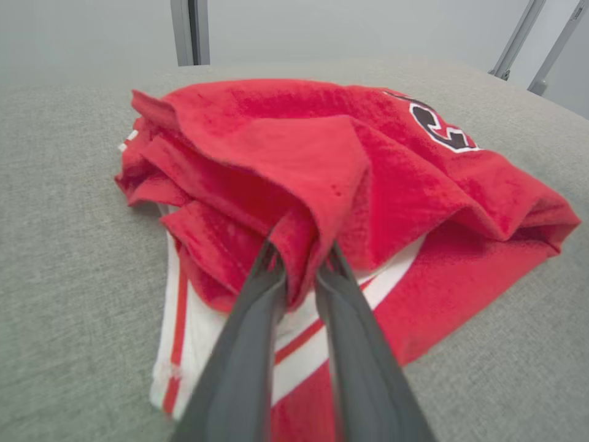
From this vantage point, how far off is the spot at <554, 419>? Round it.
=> The spot at <554, 419> sits about 12 cm away.
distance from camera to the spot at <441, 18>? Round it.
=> The spot at <441, 18> sits about 75 cm away.
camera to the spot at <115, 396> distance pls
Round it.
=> Close to 10 cm.
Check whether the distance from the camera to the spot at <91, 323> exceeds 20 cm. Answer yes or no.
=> No
